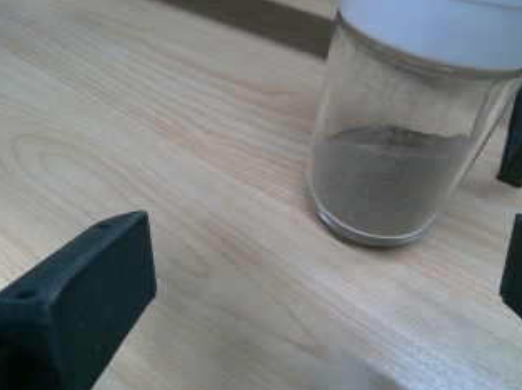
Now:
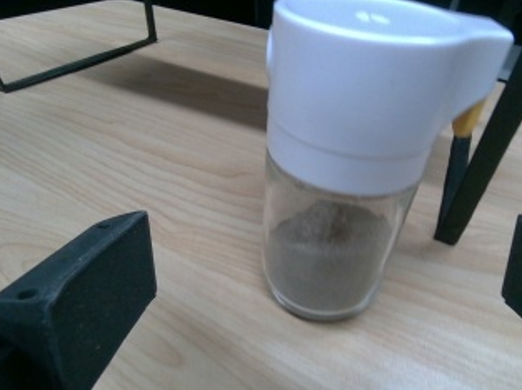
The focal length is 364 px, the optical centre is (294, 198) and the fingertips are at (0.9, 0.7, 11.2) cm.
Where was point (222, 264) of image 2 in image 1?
[258, 178]
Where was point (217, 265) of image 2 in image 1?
[253, 180]
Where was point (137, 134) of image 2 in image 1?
[169, 43]
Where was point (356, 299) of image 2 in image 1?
[416, 222]
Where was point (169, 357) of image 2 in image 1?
[196, 266]
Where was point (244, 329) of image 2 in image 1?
[280, 246]
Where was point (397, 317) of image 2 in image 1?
[455, 254]
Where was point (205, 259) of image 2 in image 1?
[240, 171]
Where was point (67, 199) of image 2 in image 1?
[91, 98]
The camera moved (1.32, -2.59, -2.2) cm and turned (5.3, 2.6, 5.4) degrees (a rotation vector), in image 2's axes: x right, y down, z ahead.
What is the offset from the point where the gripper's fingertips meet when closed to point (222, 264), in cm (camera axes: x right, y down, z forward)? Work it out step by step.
Match in image 1: (258, 178)
Lens distortion: small
With the camera's turn undone = (258, 178) rotated by (-5.3, -2.6, -5.4) degrees = (241, 216)
Shift in y = 216 - 264 = -48 px
Pixels from centre = 216 - 198 = 18 px
Depth = (focal length · move down - pixels from centre · move ahead) / shift = (364 · (-2.59) - 18 · (-2.2)) / (-48) = (-942.76 - (-39.6)) / (-48) = -903.16 / (-48) = 18.8 cm
Right of the camera = (x - centre x) · depth / focal length = (222 - 294) · 18.8 / 364 = -3.7 cm
Down from the camera = (y - centre y) · depth / focal length = (264 - 198) · 18.8 / 364 = 3.4 cm
From the fingertips = (right, down, depth) - fingertips = (-3.7, 3.4, 18.8) - (0.9, 0.7, 11.2) = (-4.6, 2.7, 7.6) cm
Is that point where the fingertips would close? no
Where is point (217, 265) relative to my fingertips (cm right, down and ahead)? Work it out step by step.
Match in image 1: (253, 180)
Lens distortion: small
With the camera's turn undone = (253, 180) rotated by (-5.3, -2.6, -5.4) degrees = (236, 218)
Shift in y = 218 - 265 = -47 px
Pixels from centre = 218 - 198 = 20 px
Depth = (focal length · move down - pixels from centre · move ahead) / shift = (364 · (-2.59) - 20 · (-2.2)) / (-47) = (-942.76 - (-44)) / (-47) = -898.76 / (-47) = 19.1 cm
Right of the camera = (x - centre x) · depth / focal length = (217 - 294) · 19.1 / 364 = -4.0 cm
Down from the camera = (y - centre y) · depth / focal length = (265 - 198) · 19.1 / 364 = 3.5 cm
From the fingertips = (right, down, depth) - fingertips = (-4.0, 3.5, 19.1) - (0.9, 0.7, 11.2) = (-4.9, 2.8, 7.9) cm
Is that point where the fingertips would close? no
